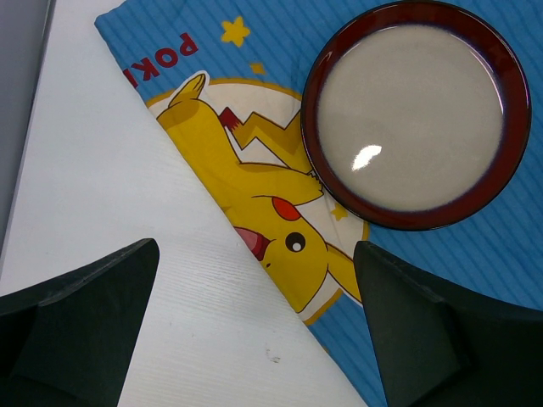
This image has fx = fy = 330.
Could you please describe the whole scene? A blue cloth with a yellow cartoon character and stars lies on a white surface. A round, pale dish with a glossy brown rim rests on the cloth. Two dark gripper fingers reach in from the bottom of the view.
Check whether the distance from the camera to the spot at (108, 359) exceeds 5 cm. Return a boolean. true
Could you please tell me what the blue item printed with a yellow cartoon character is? A printed cloth
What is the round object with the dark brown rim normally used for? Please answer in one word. Serving
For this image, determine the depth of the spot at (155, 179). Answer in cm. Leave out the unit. 32.0
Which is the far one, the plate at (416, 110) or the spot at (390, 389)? plate at (416, 110)
